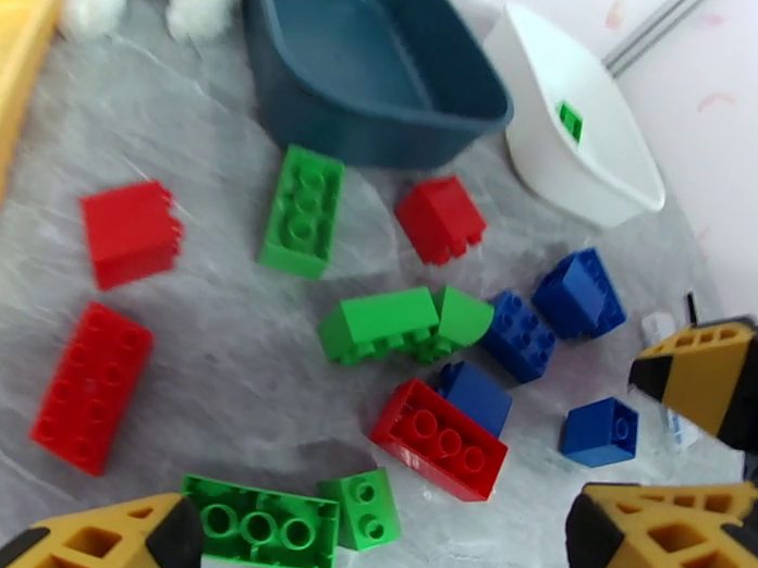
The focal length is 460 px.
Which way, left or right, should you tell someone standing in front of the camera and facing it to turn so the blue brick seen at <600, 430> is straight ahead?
left

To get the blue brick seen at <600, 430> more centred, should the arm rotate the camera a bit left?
no

